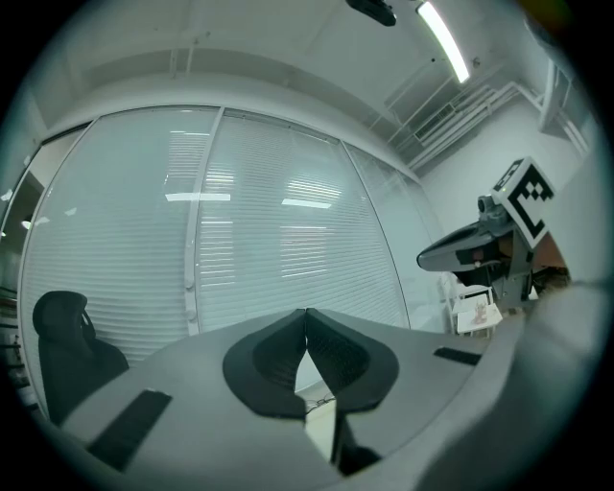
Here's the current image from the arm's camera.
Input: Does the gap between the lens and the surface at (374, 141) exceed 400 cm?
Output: No
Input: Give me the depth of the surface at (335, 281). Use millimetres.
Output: 645
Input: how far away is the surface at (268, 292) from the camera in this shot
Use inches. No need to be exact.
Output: 20
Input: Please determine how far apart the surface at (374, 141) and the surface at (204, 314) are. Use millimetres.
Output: 2662
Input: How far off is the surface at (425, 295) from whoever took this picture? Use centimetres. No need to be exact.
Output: 100
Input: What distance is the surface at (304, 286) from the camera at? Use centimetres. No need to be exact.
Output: 57
